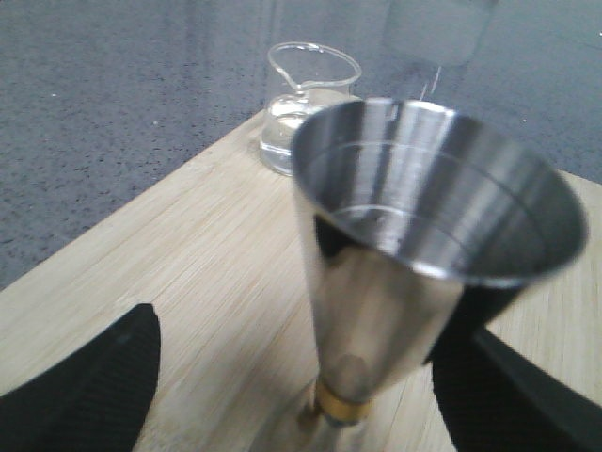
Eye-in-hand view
<question>The spot at pixel (x=179, y=71) or the spot at pixel (x=529, y=259), which one's closer?</question>
<answer>the spot at pixel (x=529, y=259)</answer>
<question>The spot at pixel (x=318, y=284) or the spot at pixel (x=222, y=427), which one's closer?</question>
<answer>the spot at pixel (x=318, y=284)</answer>
<question>The spot at pixel (x=397, y=387) or the spot at pixel (x=510, y=299), which one's closer?</question>
<answer>the spot at pixel (x=510, y=299)</answer>
<question>Now find how far the spot at pixel (x=267, y=195) is from the spot at pixel (x=510, y=299).</question>
<answer>19.3 cm</answer>
<question>The spot at pixel (x=267, y=195) is how far from the camera?</question>
<answer>24.8 cm</answer>
<question>From the spot at pixel (x=529, y=259), how far is the spot at pixel (x=397, y=387)?</question>
<answer>11.1 cm</answer>
